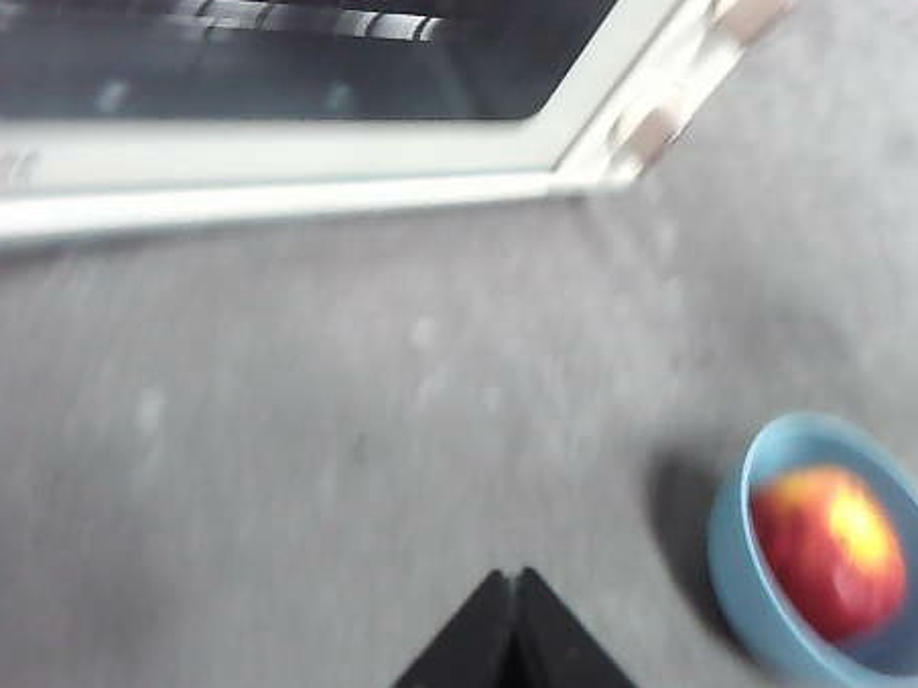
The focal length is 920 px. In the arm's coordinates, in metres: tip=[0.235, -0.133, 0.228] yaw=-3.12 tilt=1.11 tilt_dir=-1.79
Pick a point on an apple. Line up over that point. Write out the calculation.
Apple: pixel (827, 546)
Where the gripper would land: below the picture
Gap right in the picture ≈ 0.212 m
Gap up in the picture ≈ 0.134 m
Picture right, in the arm's axes = (cos(yaw), sin(yaw)) = (cos(-3.12), sin(-3.12)) = (-1.000, -0.022)
Picture up, in the arm's axes = (-sin(yaw), cos(yaw)) = (0.022, -1.000)
Move = gap right × picture right + gap up × picture up = 0.212 × (-1.000, -0.022) + 0.134 × (0.022, -1.000) = (-0.209, -0.139) m
Target = tip + move = (0.235, -0.133) + (-0.209, -0.139) = (0.026, -0.272) m
Distance to move = √((-0.209)² + (-0.139)²) = 0.251 m
Lined up before the move (within 0.02 m)? 0.251 ≥ 0.02, so no
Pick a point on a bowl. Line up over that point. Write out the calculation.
Bowl: pixel (746, 563)
Where the gripper would land: below the picture
Gap right in the picture ≈ 0.181 m
Gap up in the picture ≈ 0.128 m
Picture right, in the arm's axes = (cos(yaw), sin(yaw)) = (cos(-3.12), sin(-3.12)) = (-1.000, -0.022)
Picture up, in the arm's axes = (-sin(yaw), cos(yaw)) = (0.022, -1.000)
Move = gap right × picture right + gap up × picture up = 0.181 × (-1.000, -0.022) + 0.128 × (0.022, -1.000) = (-0.178, -0.132) m
Target = tip + move = (0.235, -0.133) + (-0.178, -0.132) = (0.057, -0.265) m
Distance to move = √((-0.178)² + (-0.132)²) = 0.222 m
Lined up before the move (within 0.02 m)? 0.222 ≥ 0.02, so no
